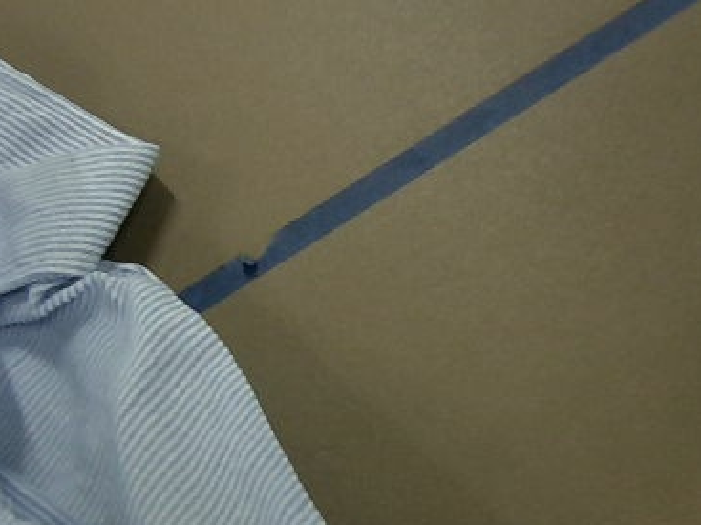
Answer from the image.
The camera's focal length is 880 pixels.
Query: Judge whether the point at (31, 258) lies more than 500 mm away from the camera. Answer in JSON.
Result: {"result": false}
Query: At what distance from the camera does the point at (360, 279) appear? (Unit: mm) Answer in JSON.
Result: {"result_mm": 243}
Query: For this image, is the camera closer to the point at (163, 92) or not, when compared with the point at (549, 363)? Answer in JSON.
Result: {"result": false}
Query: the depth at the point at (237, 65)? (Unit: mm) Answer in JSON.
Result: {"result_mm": 290}
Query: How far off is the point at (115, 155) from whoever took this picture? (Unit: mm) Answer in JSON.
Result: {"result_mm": 266}
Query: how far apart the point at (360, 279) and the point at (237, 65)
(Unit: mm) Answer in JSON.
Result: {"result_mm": 92}
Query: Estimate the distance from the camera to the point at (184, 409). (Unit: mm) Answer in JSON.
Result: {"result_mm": 219}
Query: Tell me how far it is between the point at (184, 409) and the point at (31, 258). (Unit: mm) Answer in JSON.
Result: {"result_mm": 70}
